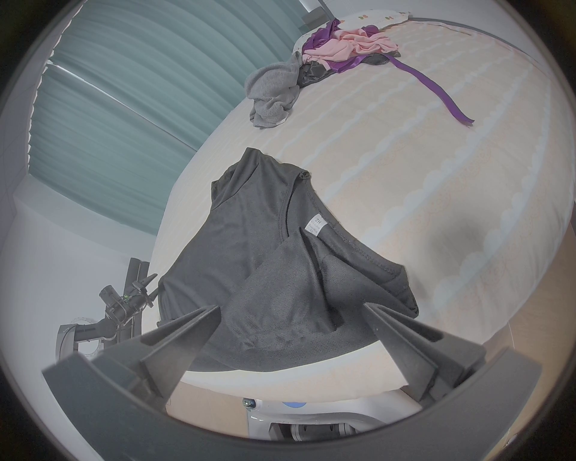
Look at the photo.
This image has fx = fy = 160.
Is pixel (172, 302) or is pixel (382, 334) the farther one from the camera? Reply in plain English.
Given pixel (172, 302) and pixel (382, 334), the farther one from the lens is pixel (172, 302).
What's the distance between pixel (382, 334) and pixel (246, 346)? Reply in plain English.
As the crow flies, pixel (382, 334) to pixel (246, 346) is 6.4 inches.
What distance separates pixel (148, 242) from the camera? Reply in plain English.
The camera sees pixel (148, 242) at a depth of 77.0 inches.
